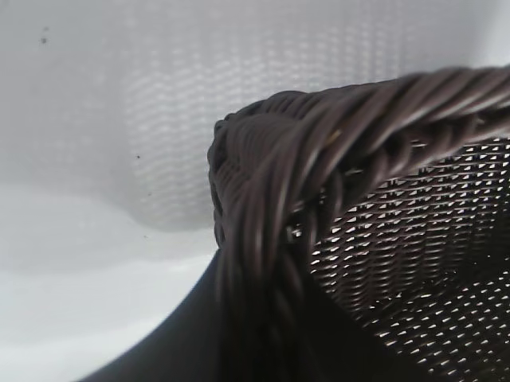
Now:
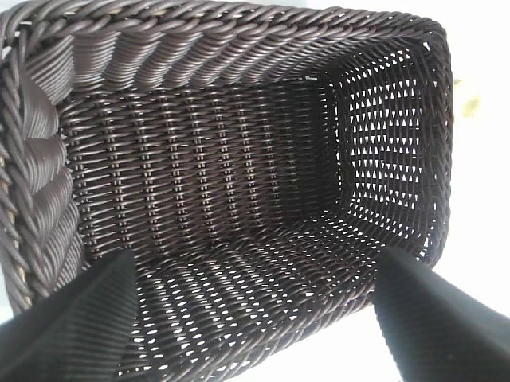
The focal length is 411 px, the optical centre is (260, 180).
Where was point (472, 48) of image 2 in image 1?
out of view
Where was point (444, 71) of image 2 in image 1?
out of view
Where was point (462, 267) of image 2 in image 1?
out of view
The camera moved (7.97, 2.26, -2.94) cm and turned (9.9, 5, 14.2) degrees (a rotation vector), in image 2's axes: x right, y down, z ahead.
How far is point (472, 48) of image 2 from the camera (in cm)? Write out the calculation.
Same point in image 1: out of view, so can't triangulate
Depth ≈ 51.0 cm
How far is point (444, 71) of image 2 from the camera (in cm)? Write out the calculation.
Same point in image 1: out of view, so can't triangulate
Depth ≈ 29.0 cm
